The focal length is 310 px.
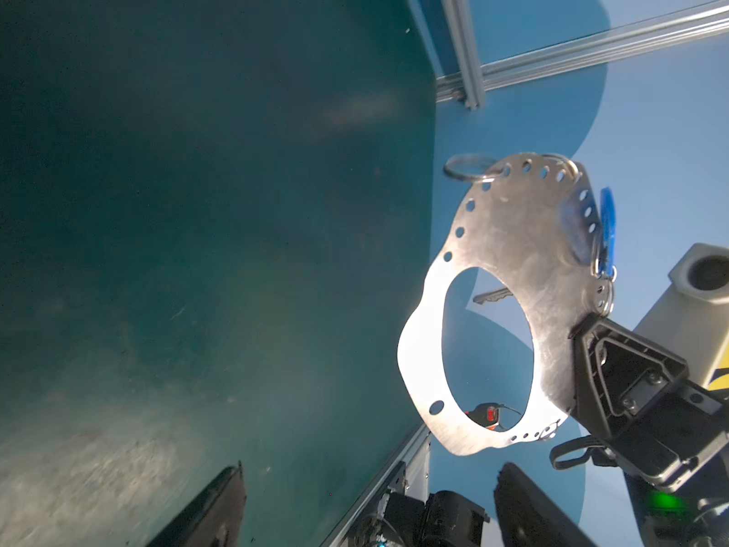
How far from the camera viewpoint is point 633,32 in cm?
57.0

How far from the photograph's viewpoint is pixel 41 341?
13.2cm

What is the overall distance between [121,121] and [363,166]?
0.860 feet

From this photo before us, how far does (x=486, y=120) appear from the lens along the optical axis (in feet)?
2.229

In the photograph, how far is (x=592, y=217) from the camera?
147 mm

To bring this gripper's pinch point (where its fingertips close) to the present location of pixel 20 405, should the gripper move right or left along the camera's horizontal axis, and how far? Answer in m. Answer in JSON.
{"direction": "left", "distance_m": 0.144}

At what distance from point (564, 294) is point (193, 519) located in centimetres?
17.2

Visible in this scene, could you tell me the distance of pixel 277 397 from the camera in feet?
0.843

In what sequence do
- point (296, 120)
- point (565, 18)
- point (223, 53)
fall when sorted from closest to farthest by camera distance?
point (223, 53) → point (296, 120) → point (565, 18)

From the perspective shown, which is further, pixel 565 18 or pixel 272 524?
pixel 565 18

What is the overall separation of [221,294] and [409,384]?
0.480 feet

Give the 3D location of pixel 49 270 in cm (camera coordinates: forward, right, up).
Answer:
(13.6, -13.7, 0.1)

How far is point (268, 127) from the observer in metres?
0.250

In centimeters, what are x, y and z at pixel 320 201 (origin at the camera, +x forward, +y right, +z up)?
(31.1, -4.3, 6.5)

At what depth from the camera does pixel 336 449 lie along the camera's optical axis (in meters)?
0.340

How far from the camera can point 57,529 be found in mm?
132

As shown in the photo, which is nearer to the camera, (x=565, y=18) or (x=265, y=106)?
(x=265, y=106)

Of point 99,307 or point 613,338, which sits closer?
point 99,307

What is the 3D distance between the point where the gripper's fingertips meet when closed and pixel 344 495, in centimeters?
33.3

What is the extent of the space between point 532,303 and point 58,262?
220mm

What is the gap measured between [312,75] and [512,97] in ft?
1.747

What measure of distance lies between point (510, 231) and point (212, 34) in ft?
0.706

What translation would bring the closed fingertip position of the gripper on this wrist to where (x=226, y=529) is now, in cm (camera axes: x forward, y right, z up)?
(-1.5, -3.6, -0.2)

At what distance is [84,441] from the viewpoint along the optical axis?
0.143m

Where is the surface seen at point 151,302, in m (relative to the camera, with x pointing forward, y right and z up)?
(0.172, -0.118, -0.016)

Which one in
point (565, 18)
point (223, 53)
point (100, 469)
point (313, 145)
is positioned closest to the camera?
point (100, 469)

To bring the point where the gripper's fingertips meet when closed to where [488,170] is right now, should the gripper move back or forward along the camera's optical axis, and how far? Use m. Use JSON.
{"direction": "forward", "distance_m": 0.035}
